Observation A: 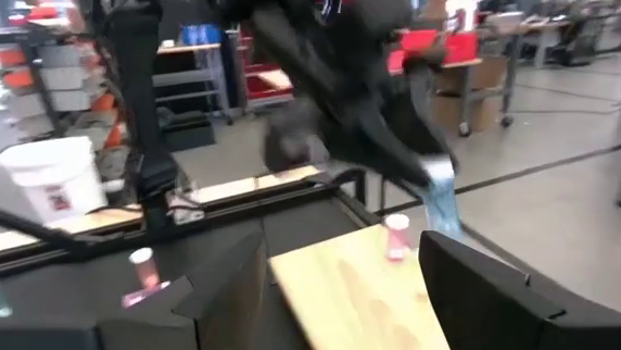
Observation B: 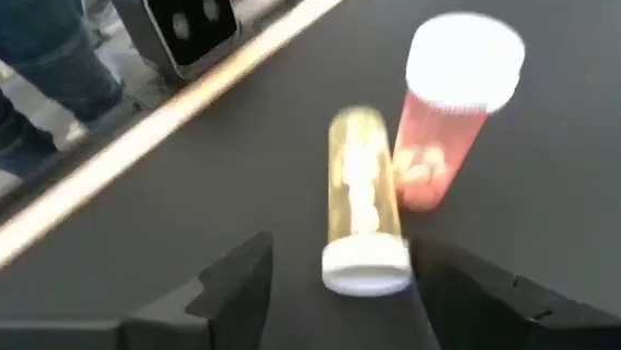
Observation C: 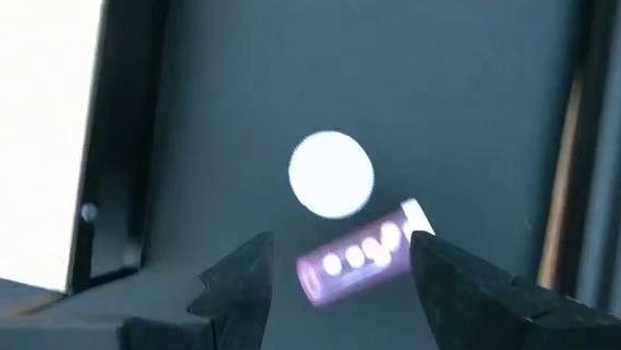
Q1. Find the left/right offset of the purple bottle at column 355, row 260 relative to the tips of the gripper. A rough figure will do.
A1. Right 1 centimeter.

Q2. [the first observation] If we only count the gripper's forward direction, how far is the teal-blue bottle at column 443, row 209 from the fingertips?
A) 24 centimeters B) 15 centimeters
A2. B) 15 centimeters

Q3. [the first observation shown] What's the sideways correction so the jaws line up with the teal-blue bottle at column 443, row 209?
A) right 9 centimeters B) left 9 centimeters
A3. A) right 9 centimeters

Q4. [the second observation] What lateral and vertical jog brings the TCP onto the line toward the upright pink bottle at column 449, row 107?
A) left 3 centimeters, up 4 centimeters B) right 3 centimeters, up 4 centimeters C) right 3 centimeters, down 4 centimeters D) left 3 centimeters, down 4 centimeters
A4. B) right 3 centimeters, up 4 centimeters

